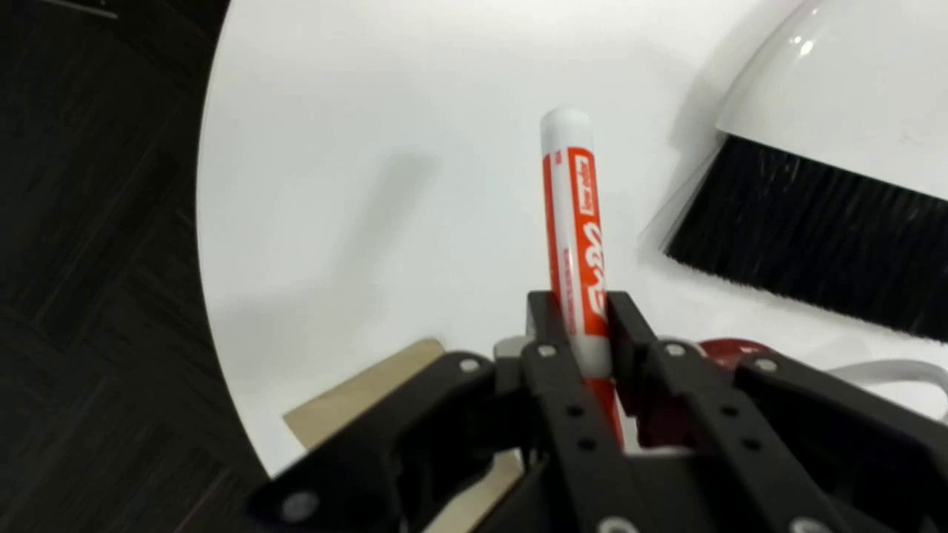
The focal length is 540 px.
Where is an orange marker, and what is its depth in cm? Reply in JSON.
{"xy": [574, 223], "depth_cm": 16.3}
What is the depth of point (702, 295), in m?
0.277
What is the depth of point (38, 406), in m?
1.142
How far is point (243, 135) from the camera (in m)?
0.262
